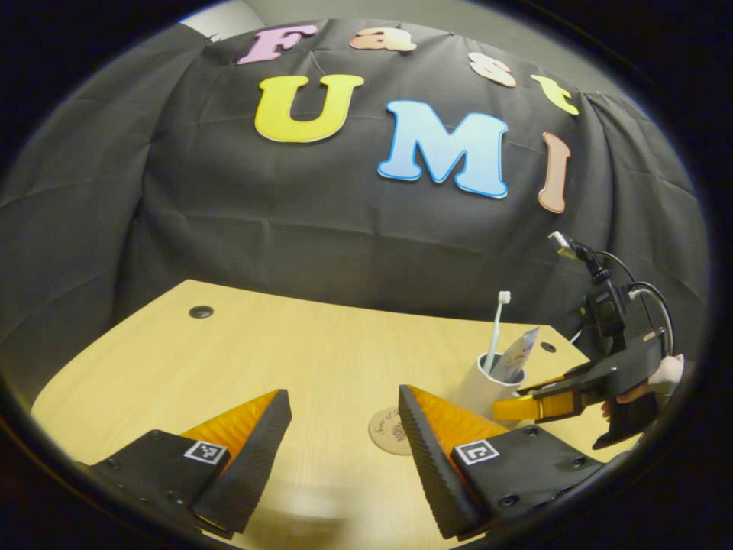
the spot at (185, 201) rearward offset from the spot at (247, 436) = 48.1 cm
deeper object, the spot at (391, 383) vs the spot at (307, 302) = The spot at (307, 302)
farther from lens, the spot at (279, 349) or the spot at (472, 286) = The spot at (472, 286)
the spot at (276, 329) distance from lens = 45.1 cm
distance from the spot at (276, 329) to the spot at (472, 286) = 58.5 cm
